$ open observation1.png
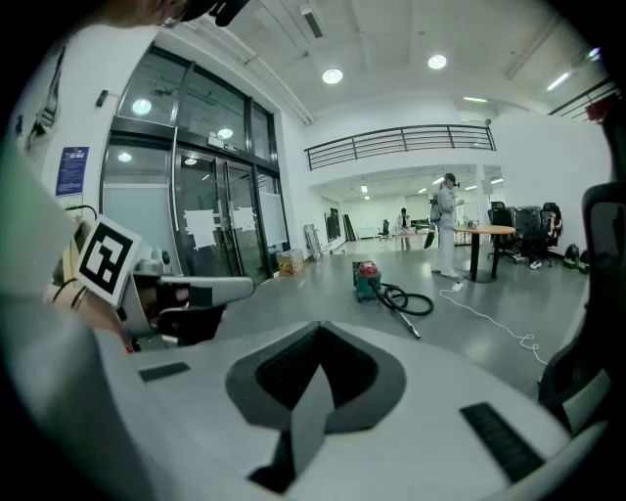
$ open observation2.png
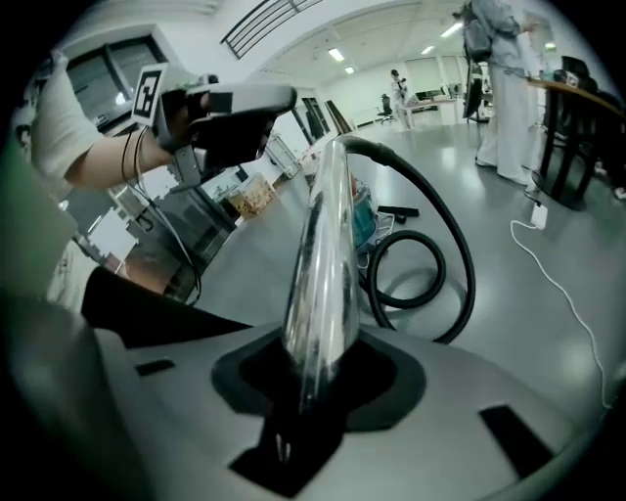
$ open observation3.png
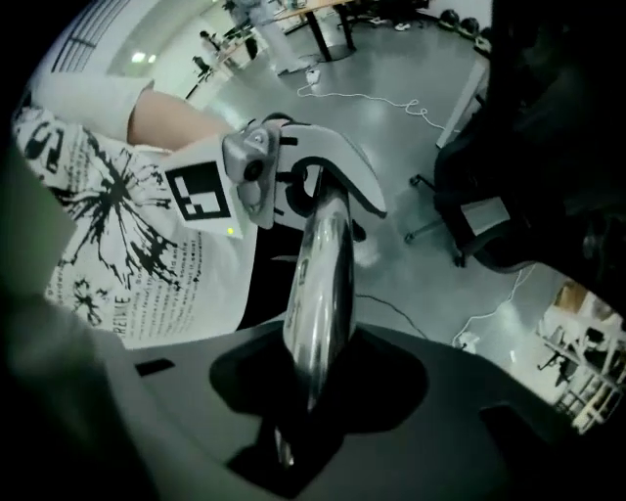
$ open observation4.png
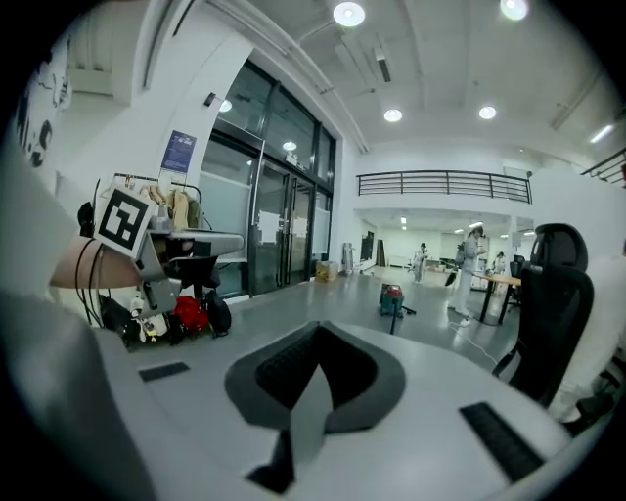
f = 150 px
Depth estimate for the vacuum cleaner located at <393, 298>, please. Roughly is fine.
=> 2.0 metres.
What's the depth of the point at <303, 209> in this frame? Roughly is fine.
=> 3.5 metres.
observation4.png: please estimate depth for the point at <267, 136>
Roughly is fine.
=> 2.4 metres.
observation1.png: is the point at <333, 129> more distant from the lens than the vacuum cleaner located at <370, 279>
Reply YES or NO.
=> YES.
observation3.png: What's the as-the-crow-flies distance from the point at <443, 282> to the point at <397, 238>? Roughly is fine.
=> 0.4 metres.
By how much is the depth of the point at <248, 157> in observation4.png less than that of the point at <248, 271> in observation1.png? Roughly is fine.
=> 0.4 metres.
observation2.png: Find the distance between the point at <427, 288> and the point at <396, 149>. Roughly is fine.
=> 2.0 metres.
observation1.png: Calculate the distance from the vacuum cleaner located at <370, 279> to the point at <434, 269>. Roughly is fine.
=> 1.5 metres.
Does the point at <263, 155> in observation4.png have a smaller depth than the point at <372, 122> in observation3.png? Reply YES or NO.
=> NO.
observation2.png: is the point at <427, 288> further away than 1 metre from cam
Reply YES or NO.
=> NO.
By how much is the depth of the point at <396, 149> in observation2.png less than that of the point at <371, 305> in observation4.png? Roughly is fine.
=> 0.7 metres.
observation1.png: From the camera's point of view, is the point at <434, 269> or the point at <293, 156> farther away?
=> The point at <293, 156>.
